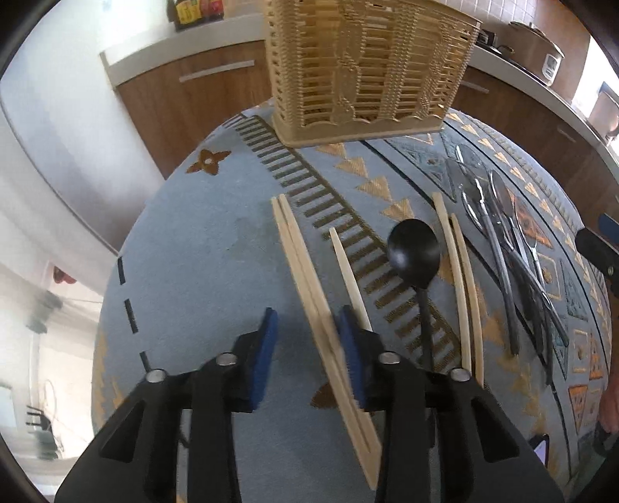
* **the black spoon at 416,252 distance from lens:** 12.8 cm.
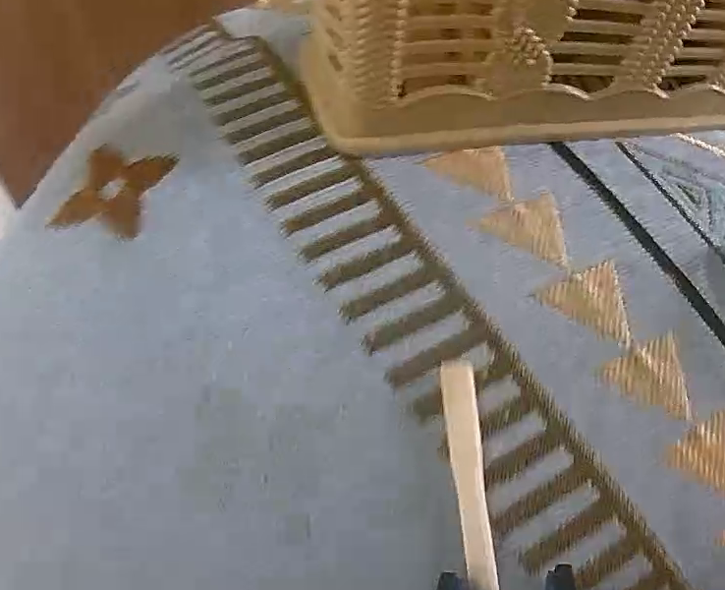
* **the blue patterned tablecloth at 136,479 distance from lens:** 13.4 cm.
